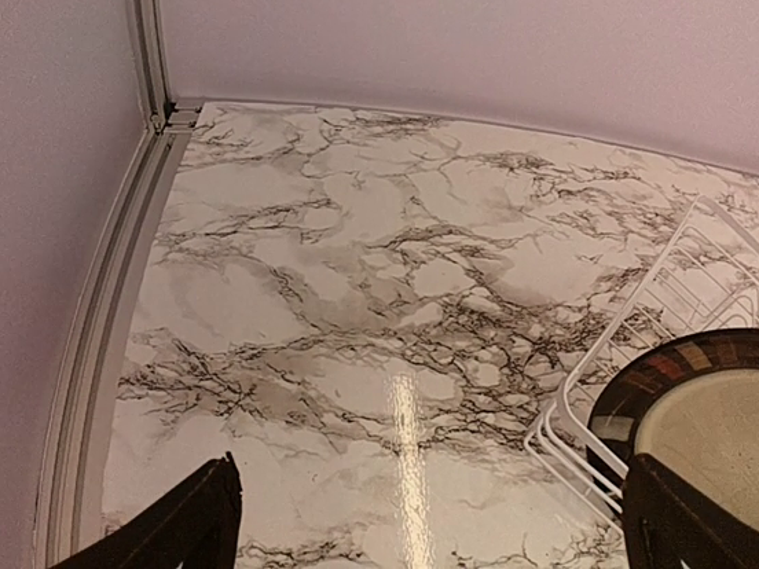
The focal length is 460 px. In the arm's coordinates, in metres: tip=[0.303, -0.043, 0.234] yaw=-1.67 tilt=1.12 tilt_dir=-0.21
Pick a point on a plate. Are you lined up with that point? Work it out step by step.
Plate: at (748, 410)
Spot straight below the gripper: (356, 537)
Error right in the image ≈ 0.207 m
Error up in the image ≈ 0.042 m
Image right, in the arm's axes = (cos(yaw), sin(yaw)) = (cos(-1.67), sin(-1.67)) = (-0.099, -0.995)
Image up, in the arm's axes = (-sin(yaw), cos(yaw)) = (0.995, -0.099)
Move = error right · image right + error up · image up = 0.207 · (-0.099, -0.995) + 0.042 · (0.995, -0.099) = (0.021, -0.210) m
Goal = tip + move = (0.303, -0.043) + (0.021, -0.210) = (0.324, -0.253) m
Distance to move = √(0.021² + (-0.210)²) = 0.211 m
Lined up (within 0.02 m)? 0.211 ≥ 0.02, so no
